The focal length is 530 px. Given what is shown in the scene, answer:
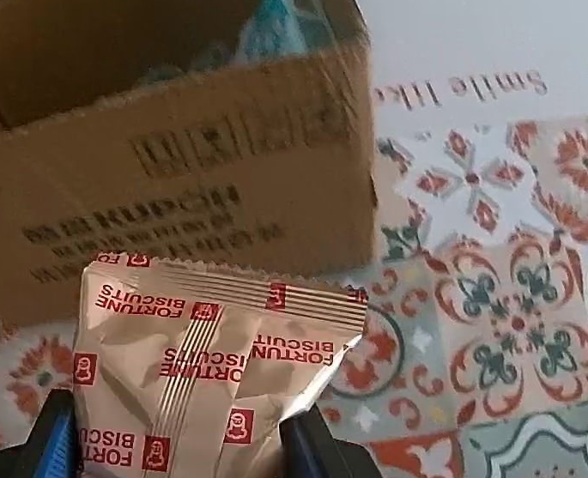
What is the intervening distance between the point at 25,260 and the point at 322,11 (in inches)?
7.63

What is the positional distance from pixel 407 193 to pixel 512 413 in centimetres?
14.6

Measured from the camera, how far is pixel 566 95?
358 millimetres

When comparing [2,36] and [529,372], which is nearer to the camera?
[529,372]

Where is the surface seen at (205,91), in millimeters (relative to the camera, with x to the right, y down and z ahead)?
(-29, -51, 177)

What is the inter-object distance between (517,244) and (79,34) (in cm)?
29.4

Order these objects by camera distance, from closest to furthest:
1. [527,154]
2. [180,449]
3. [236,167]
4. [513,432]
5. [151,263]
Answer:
[180,449]
[151,263]
[236,167]
[513,432]
[527,154]

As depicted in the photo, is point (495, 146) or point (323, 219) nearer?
point (323, 219)

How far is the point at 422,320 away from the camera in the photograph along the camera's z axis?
28.1 centimetres

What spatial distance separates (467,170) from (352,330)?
0.246 m

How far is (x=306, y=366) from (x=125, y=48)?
0.272m

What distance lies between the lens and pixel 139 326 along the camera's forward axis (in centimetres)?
10.9

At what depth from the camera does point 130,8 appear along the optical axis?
28.6 centimetres

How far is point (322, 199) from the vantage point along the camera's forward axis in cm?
23.8

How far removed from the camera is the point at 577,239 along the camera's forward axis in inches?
11.63

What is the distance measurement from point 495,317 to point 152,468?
0.231 metres

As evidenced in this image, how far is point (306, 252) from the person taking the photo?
0.900ft

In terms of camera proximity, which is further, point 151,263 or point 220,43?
point 220,43

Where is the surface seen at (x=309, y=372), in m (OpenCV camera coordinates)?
(0.004, 0.027, 0.107)

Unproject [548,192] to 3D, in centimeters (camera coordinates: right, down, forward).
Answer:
(16.7, -3.1, 31.5)

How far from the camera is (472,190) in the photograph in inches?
12.72

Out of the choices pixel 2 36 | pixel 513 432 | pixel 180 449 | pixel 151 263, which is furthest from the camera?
pixel 2 36

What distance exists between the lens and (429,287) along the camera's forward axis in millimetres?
291
